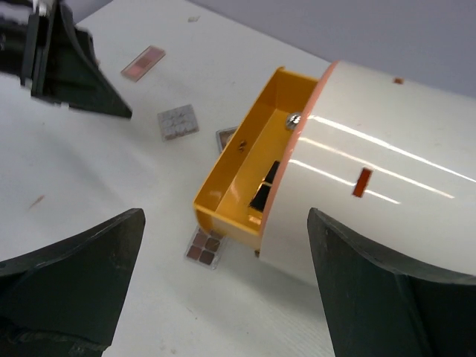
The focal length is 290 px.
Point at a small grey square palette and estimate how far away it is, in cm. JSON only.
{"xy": [177, 123], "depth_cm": 56.2}
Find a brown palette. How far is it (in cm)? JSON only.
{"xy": [205, 247], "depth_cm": 44.3}
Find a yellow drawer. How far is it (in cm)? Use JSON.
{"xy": [258, 143], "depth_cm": 40.0}
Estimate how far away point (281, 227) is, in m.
0.24
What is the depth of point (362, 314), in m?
0.09
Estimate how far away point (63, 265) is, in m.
0.08
